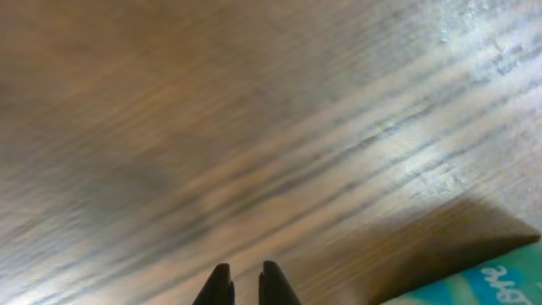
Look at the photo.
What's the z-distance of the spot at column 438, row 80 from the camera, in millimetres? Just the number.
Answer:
105
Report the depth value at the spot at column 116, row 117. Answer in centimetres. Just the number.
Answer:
8.5
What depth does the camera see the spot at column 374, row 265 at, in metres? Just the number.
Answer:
0.128
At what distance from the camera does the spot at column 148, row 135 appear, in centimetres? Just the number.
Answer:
8.9
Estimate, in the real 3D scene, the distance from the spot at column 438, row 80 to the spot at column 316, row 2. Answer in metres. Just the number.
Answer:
0.041
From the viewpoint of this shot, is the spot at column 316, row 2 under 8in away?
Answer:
yes
